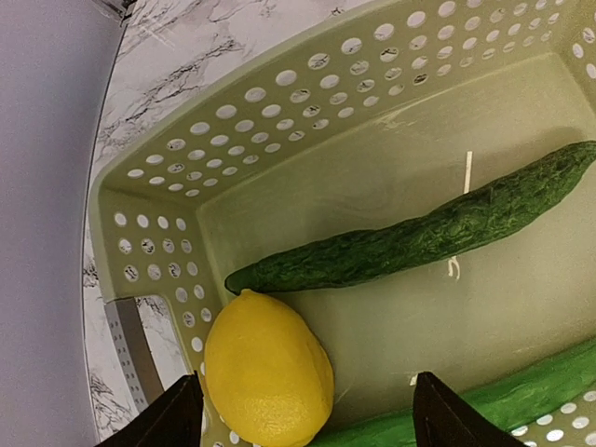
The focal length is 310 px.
Turning the picture a quarter turn counterclockwise, is the dark green cucumber then above or below the yellow lemon? Answer: Above
If a robot misplaced the dark green cucumber onto the yellow lemon's location, which direction in the image fixes it, left or right? Answer: Right
